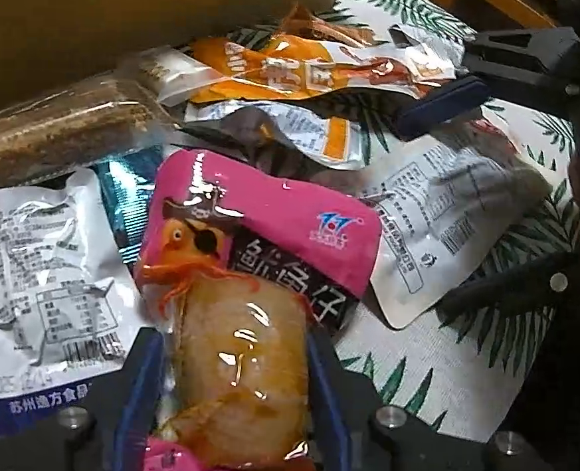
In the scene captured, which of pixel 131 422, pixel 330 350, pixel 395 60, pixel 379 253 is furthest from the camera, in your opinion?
pixel 395 60

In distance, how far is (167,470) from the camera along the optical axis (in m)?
0.08

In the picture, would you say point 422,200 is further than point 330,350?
Yes

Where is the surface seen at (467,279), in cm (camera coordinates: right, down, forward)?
(8.0, 1.9, 17.0)

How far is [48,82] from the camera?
16.7cm

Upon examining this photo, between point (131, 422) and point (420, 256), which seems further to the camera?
point (420, 256)

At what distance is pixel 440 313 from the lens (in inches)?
6.13

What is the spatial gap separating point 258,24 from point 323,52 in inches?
2.36

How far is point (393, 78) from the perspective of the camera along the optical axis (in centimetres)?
21.7

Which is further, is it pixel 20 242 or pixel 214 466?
pixel 20 242

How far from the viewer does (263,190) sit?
5.01 inches

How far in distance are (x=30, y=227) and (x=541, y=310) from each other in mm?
221

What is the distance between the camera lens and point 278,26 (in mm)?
247

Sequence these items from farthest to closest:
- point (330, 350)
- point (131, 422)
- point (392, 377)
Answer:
point (392, 377), point (330, 350), point (131, 422)

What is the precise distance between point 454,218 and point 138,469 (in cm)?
15.4

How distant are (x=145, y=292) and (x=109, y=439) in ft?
0.18

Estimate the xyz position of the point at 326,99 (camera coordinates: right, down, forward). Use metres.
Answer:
(0.021, -0.072, 0.209)

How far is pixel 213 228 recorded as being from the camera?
11.8 centimetres

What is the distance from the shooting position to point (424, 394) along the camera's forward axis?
136 millimetres

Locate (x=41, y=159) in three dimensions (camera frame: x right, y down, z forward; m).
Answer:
(-0.089, -0.028, 0.127)

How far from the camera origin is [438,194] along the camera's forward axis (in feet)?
0.57

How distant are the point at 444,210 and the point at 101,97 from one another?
0.494ft
